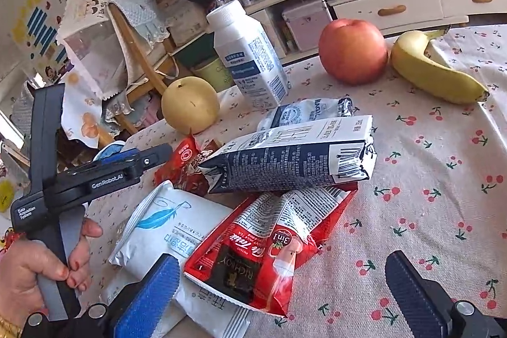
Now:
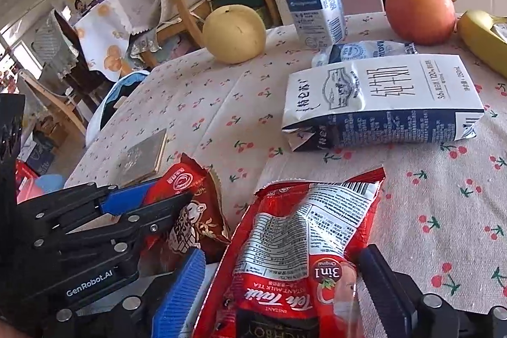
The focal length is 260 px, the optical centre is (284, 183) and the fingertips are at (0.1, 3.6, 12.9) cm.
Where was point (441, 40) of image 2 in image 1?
[374, 77]
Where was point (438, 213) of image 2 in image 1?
[374, 256]
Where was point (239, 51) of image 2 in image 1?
[196, 122]
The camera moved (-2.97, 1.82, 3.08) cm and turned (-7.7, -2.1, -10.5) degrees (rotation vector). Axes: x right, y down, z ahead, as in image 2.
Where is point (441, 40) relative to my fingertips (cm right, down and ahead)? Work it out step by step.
Match in image 1: (374, 77)
Lens distortion: too large to triangulate
Estimated depth ≈ 19.3 cm
Right of the camera ≈ 15.6 cm
Down from the camera ≈ -14.2 cm
Offset = (right, down, depth) - fingertips = (15.6, -14.2, 19.3) - (0.1, 3.6, 12.9) = (15.5, -17.8, 6.4) cm
Between the fingers? no
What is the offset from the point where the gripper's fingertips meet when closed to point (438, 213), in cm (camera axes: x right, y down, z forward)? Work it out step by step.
Match in image 1: (374, 256)
Lens distortion: too large to triangulate
Estimated depth ≈ 12.0 cm
Right of the camera ≈ 8.2 cm
Down from the camera ≈ 1.6 cm
Offset = (right, down, depth) - fingertips = (8.2, 1.6, 12.0) - (0.1, 3.6, 12.9) = (8.1, -2.0, -0.9) cm
Between the fingers? no
